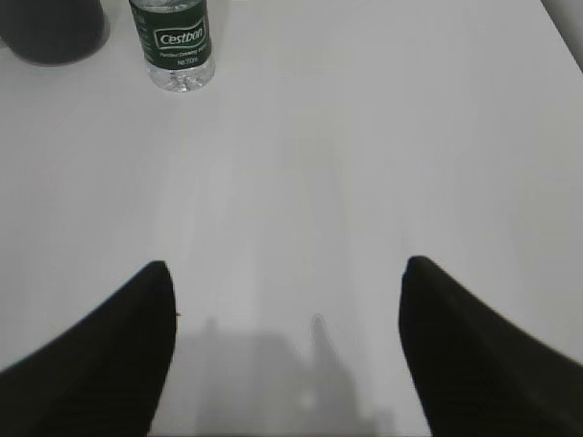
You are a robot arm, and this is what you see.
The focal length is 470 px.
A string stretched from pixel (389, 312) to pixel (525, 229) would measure 0.119 meters.
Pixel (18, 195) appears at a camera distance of 0.333 meters.
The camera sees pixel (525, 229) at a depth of 0.328 meters.
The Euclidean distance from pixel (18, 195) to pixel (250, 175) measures 0.161 meters.
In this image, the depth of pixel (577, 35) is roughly 0.460 meters.
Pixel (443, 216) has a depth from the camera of 0.332 meters.
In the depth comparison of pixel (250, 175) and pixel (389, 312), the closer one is pixel (389, 312).
